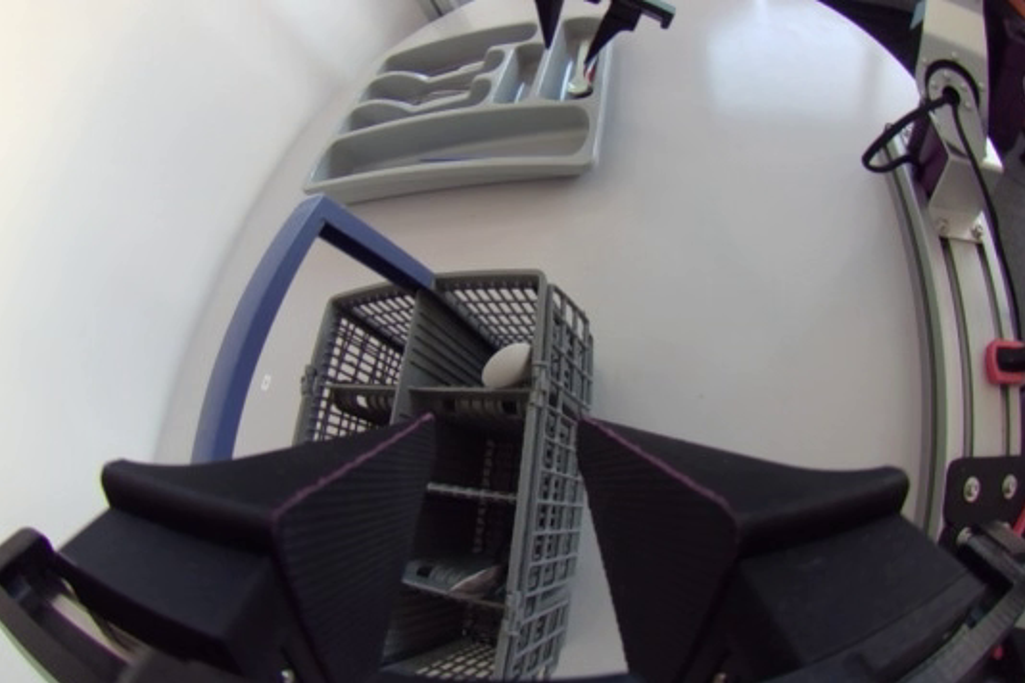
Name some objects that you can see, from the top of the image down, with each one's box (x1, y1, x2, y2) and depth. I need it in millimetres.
1. gray cutlery tray: [303, 17, 610, 203]; 424 mm
2. blue plastic handle: [192, 196, 434, 462]; 165 mm
3. gray plastic cutlery basket: [296, 271, 593, 679]; 280 mm

